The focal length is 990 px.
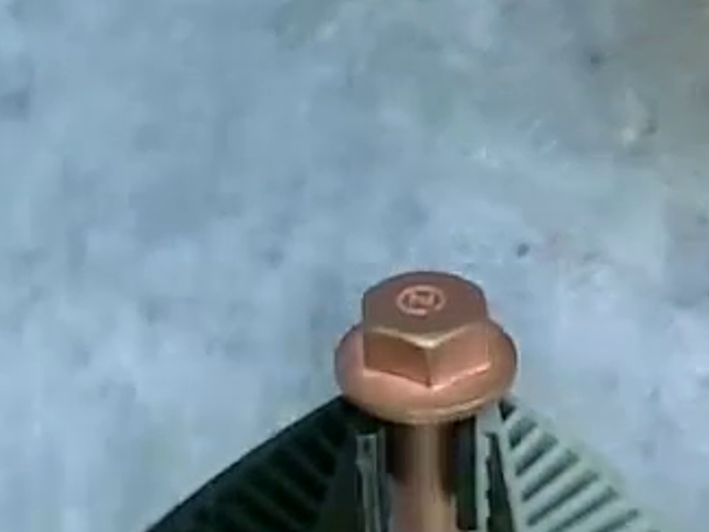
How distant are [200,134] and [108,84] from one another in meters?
0.012

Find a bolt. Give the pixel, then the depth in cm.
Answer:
[425, 353], 10.7 cm

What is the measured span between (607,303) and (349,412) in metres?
0.036

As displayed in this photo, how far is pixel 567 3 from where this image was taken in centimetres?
10.9

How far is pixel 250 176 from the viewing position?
12.1 cm

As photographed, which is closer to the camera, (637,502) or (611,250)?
(637,502)

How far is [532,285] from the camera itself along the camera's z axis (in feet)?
0.404

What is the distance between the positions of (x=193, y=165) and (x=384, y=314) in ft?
0.101

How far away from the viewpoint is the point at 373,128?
0.117 meters

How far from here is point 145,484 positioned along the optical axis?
142mm

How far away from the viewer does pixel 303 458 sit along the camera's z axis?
0.361 ft

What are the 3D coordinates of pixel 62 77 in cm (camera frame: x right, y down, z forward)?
(-3.4, -2.2, 11.8)

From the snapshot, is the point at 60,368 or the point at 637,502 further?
the point at 60,368

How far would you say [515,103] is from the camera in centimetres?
11.4

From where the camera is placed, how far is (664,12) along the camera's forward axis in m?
0.108

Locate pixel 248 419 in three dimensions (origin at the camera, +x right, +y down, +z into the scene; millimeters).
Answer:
(-14, 21, 136)
